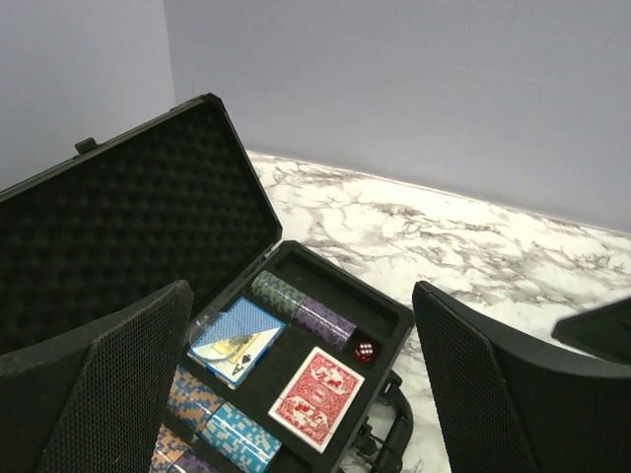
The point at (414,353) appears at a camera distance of 52 cm.
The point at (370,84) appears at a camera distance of 64 cm.
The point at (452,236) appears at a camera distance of 68 cm.
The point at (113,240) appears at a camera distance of 39 cm.
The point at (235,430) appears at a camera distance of 36 cm.
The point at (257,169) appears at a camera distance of 72 cm.
